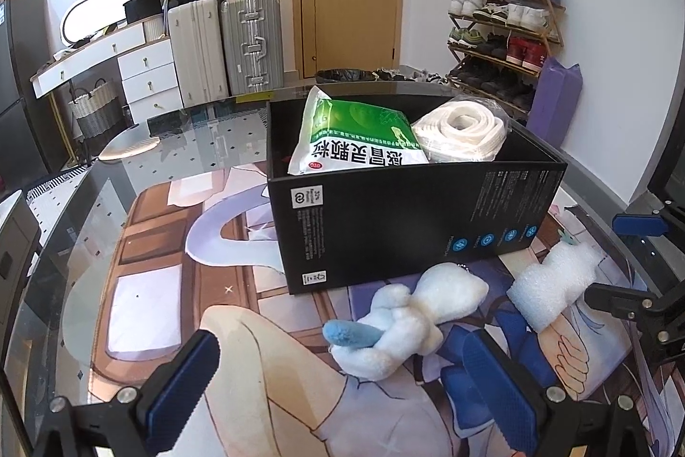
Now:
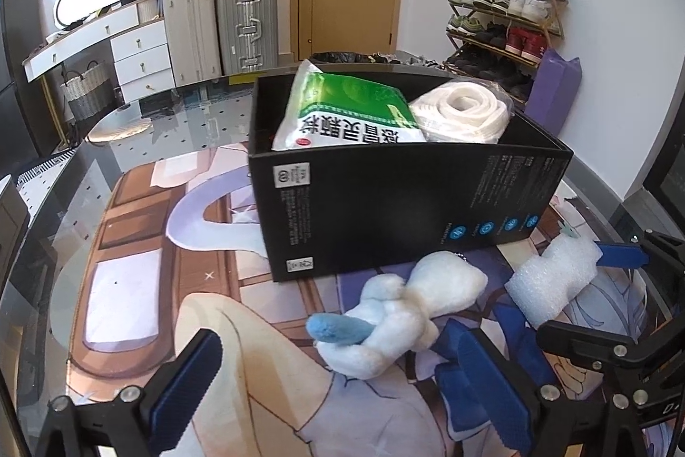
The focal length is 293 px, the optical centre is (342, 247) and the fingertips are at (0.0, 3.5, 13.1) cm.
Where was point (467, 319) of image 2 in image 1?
[470, 325]
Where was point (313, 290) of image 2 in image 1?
[326, 301]
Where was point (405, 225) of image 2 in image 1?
[410, 240]
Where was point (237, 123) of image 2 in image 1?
[245, 141]
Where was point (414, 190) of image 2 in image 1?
[417, 207]
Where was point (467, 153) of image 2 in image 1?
[466, 171]
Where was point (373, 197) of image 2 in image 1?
[380, 215]
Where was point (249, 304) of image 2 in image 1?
[268, 315]
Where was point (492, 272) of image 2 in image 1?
[493, 280]
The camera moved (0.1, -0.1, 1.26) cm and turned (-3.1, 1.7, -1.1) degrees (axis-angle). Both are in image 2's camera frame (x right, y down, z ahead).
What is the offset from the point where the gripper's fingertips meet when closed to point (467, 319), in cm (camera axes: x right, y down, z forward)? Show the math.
In image 1: (470, 325)
Lens distortion: too large to triangulate
Depth ≈ 14.3 cm
Right of the camera ≈ 6.7 cm
Down from the camera ≈ 3.9 cm
From the fingertips = (right, down, depth) − fingertips = (6.7, 3.9, 14.3) − (0.0, 3.5, 13.1) = (6.7, 0.4, 1.2) cm
Between the fingers? no
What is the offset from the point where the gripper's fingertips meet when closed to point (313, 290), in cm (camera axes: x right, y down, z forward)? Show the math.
In image 1: (326, 301)
Lens distortion: small
Without the rotation = (326, 301) rotated by (3.1, -1.7, 1.1) degrees = (317, 284)
Parallax in y = 284 − 290 = -6 px, too small to triangulate
Depth ≈ 15.1 cm
Right of the camera = (x − centre x) × depth / focal length = (313 − 342) × 15.1 / 293 = -1.5 cm
Down from the camera = (y − centre y) × depth / focal length = (290 − 247) × 15.1 / 293 = 2.2 cm
From the fingertips = (right, down, depth) − fingertips = (-1.5, 2.2, 15.1) − (0.0, 3.5, 13.1) = (-1.5, -1.3, 2.0) cm
Between the fingers? no
